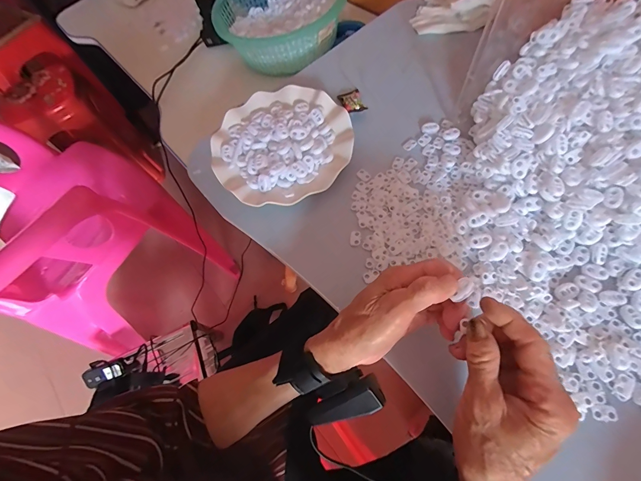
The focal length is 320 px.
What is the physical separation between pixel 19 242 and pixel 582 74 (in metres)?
0.843

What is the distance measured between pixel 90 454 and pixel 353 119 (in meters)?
0.445

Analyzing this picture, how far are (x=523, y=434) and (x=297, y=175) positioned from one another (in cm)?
32.1

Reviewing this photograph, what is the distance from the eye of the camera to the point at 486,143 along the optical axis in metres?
0.375

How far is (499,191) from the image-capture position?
1.178ft

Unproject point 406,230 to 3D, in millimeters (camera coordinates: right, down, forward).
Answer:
(99, -12, 367)

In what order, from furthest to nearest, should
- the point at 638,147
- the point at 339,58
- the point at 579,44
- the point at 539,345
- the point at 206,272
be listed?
the point at 206,272, the point at 339,58, the point at 579,44, the point at 638,147, the point at 539,345

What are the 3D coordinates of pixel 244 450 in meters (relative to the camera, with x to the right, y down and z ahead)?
(-0.098, 0.271, 0.413)

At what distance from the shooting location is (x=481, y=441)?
21.0cm

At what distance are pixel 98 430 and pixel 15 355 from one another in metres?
1.239

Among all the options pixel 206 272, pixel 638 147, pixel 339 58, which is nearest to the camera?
pixel 638 147

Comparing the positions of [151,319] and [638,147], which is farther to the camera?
[151,319]

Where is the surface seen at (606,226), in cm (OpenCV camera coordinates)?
(28.6, -1.4, 32.0)

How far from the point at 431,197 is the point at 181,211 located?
0.717 meters

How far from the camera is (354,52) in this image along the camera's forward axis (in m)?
0.493

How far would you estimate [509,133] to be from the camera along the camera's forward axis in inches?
14.20

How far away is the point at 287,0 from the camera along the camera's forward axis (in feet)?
2.129

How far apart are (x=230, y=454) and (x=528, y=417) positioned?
0.357m

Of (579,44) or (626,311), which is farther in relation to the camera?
(579,44)

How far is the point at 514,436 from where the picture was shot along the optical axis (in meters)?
0.203

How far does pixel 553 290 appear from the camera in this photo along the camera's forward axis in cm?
31.9

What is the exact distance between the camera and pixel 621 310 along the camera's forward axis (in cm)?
30.1

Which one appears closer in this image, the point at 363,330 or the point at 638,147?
the point at 363,330
